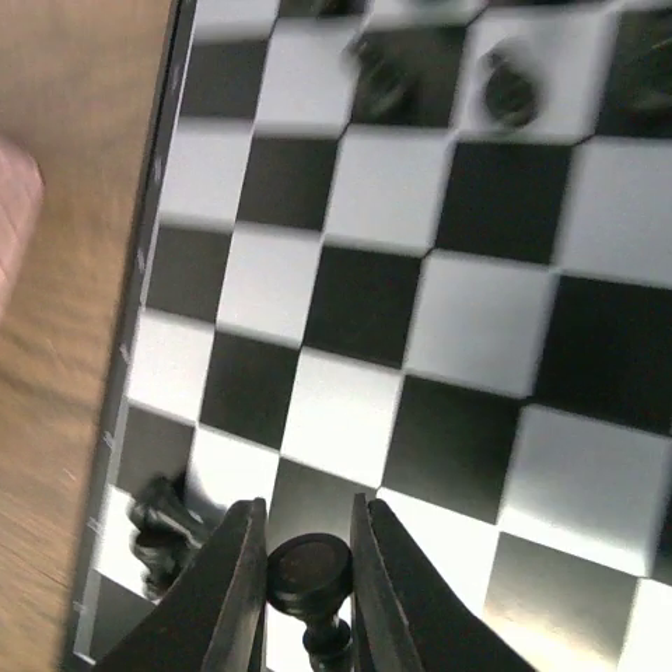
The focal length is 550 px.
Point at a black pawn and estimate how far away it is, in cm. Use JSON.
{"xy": [310, 567], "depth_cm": 9.2}
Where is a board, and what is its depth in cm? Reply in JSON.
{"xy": [459, 318], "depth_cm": 14.2}
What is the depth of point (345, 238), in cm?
15.7
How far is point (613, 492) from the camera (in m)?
0.124
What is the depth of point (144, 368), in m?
0.189
